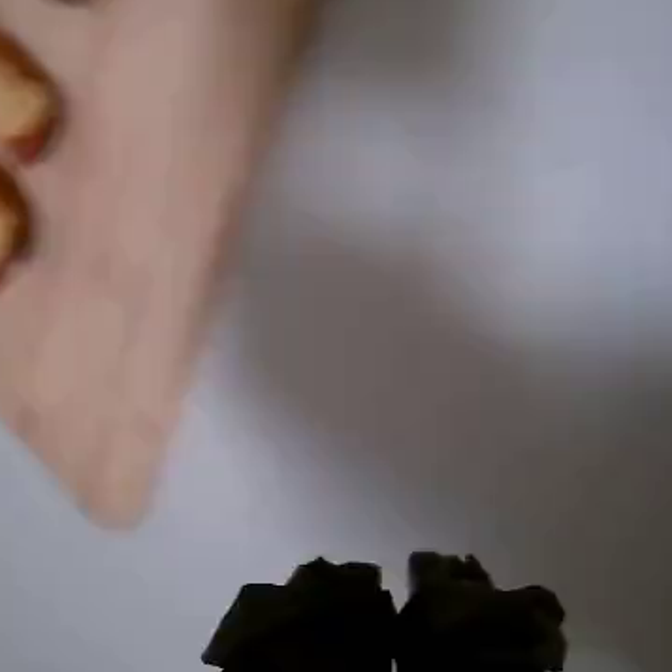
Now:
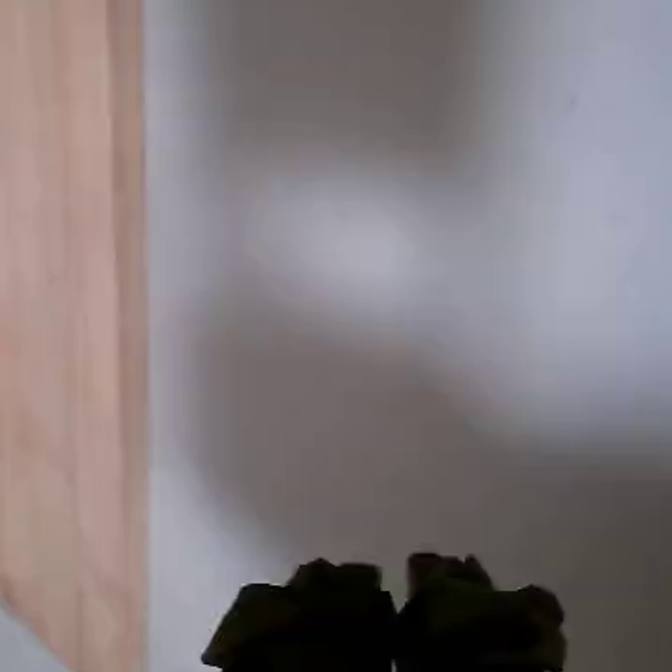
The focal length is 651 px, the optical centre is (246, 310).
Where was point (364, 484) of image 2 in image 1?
[419, 373]
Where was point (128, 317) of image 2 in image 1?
[242, 178]
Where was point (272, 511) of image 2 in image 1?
[318, 384]
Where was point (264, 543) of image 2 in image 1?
[301, 412]
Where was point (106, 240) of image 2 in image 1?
[247, 99]
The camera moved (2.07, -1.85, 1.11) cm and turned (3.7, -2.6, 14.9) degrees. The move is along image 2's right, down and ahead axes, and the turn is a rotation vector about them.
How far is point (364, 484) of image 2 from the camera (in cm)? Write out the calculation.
Same point in image 1: (419, 373)
Lens distortion: small
With the camera's turn undone = (419, 373) rotated by (-3.7, 2.6, -14.9) degrees = (468, 365)
Shift in y = 365 - 484 = -119 px
Pixels from centre = 365 - 310 = 55 px
Depth = (focal length · move down - pixels from centre · move ahead) / shift = (651 · (-1.85) - 55 · 1.11) / (-119) = (-1204.35 - 61.05) / (-119) = -1265.4 / (-119) = 10.6 cm
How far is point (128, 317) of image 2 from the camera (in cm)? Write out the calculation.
Same point in image 1: (242, 178)
Lens distortion: small
With the camera's turn undone = (242, 178) rotated by (-3.7, 2.6, -14.9) degrees = (243, 222)
Shift in x = 243 - 128 = 115 px
Pixels from centre = 243 - 246 = -3 px
Depth = (focal length · move right - pixels from centre · move ahead) / shift = (651 · 2.07 - (-3) · 1.11) / 115 = (1347.57 - (-3.33)) / 115 = 1350.9 / 115 = 11.7 cm
